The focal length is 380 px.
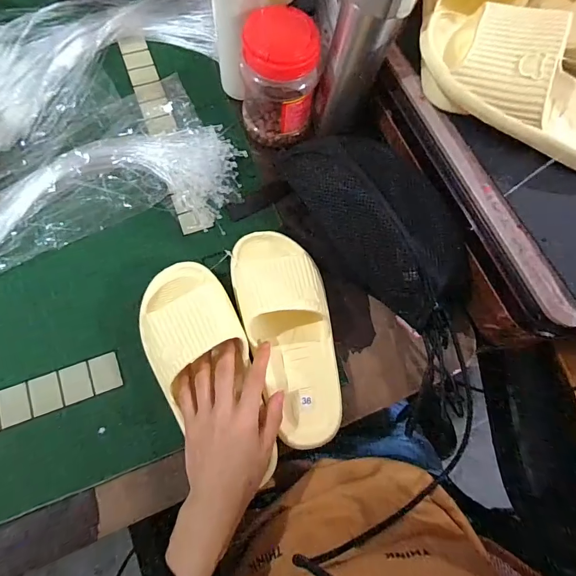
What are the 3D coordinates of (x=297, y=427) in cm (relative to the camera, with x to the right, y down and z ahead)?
(1.0, 14.5, 39.7)

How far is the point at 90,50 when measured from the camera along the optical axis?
20.87 inches

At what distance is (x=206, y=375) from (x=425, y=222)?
0.305 meters

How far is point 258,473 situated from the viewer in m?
0.354

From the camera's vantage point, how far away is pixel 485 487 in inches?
36.37

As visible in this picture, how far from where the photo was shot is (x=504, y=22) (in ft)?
1.194

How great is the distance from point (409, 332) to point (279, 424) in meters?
0.191

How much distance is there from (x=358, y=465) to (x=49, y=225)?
455mm

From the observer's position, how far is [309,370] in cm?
42.0

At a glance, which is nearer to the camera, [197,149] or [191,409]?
[191,409]

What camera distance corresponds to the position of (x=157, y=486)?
1.285 feet

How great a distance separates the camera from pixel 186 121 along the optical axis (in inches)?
19.40

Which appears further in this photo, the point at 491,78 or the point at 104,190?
the point at 104,190

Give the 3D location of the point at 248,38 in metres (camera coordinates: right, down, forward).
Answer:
(-0.042, -0.267, 0.408)

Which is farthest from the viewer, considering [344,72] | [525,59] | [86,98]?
[86,98]

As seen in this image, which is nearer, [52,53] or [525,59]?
[525,59]

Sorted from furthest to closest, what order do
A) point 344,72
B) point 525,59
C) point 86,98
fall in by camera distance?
point 86,98, point 344,72, point 525,59

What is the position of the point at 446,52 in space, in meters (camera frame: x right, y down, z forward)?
(0.164, -0.245, 0.395)

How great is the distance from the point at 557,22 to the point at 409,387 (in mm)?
386

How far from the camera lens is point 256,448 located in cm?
35.7

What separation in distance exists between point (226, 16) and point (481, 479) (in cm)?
107.6

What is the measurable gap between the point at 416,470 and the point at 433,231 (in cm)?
27.8

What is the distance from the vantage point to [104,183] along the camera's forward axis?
0.477 meters
